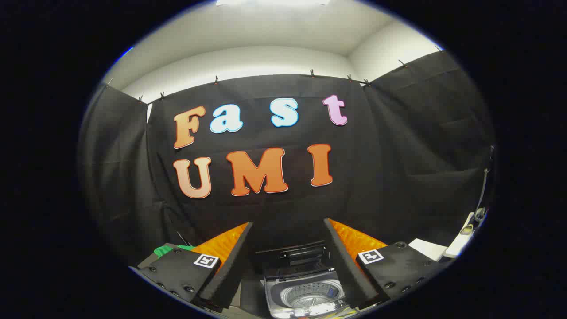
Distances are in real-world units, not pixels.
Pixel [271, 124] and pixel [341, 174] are 63.8cm apart.
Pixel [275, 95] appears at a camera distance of 99.2cm.
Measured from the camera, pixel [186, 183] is 86.8cm away.
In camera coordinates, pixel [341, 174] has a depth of 99.8cm.
